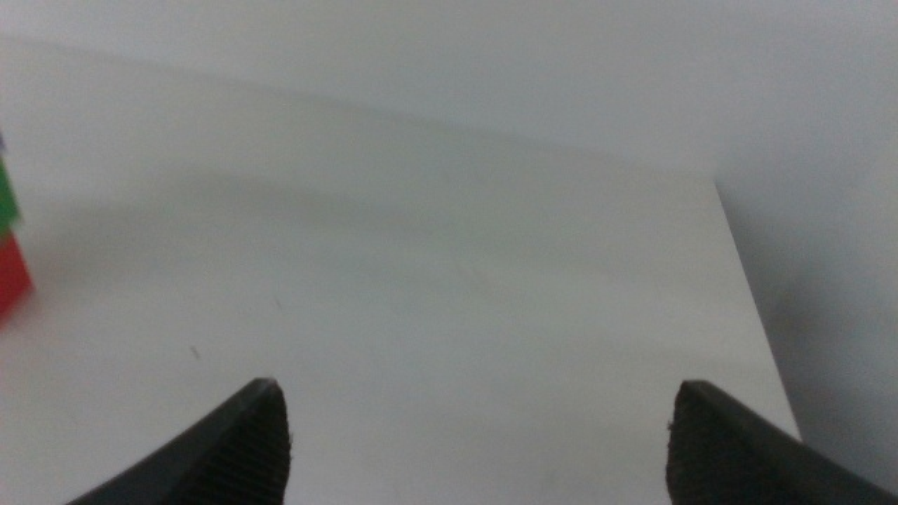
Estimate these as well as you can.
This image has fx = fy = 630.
Figure out the distance from the fingertips to the red cube at (11, 278). Report lengths in cm.
Answer:
roughly 35.0 centimeters
